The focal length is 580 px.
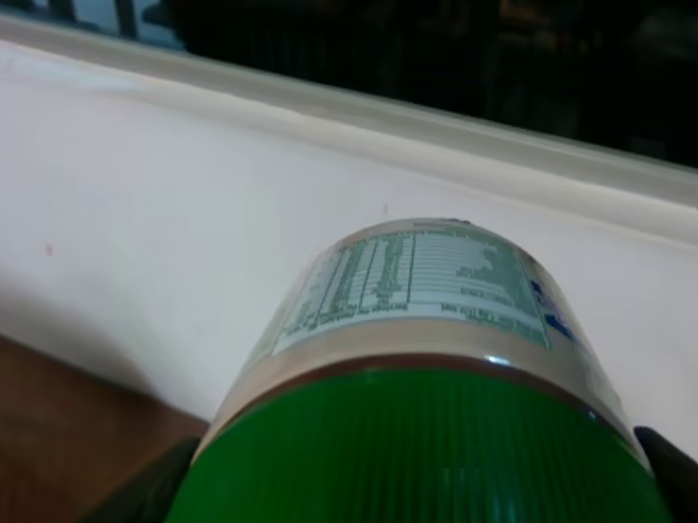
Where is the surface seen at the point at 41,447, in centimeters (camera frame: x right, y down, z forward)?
(-31.0, 19.0, 61.1)

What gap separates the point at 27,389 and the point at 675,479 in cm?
73.4

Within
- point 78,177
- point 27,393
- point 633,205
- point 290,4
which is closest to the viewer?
point 633,205

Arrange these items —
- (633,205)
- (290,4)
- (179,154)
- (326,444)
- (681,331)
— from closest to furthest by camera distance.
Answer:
1. (326,444)
2. (633,205)
3. (681,331)
4. (179,154)
5. (290,4)

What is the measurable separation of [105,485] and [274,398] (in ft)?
1.928

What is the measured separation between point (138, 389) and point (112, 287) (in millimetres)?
147

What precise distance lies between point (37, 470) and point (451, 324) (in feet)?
2.083

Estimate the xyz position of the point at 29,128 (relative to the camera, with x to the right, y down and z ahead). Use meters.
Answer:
(-0.270, -0.113, 0.519)

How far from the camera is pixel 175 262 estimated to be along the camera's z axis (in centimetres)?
52.7

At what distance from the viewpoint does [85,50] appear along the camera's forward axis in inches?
17.95

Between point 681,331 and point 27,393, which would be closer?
point 681,331

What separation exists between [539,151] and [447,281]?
278 mm

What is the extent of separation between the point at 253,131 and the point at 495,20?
950mm

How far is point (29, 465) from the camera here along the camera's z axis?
59.5 cm

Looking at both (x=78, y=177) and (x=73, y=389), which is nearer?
(x=78, y=177)

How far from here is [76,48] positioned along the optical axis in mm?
460

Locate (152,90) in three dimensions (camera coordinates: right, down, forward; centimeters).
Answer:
(-13.8, -12.1, 42.7)

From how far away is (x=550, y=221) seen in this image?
0.346 m

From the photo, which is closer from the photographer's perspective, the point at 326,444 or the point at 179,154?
the point at 326,444

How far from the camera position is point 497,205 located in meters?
0.356

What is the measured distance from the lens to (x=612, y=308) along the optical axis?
1.166 ft

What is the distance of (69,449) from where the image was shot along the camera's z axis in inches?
23.97

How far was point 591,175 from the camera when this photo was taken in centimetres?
31.6
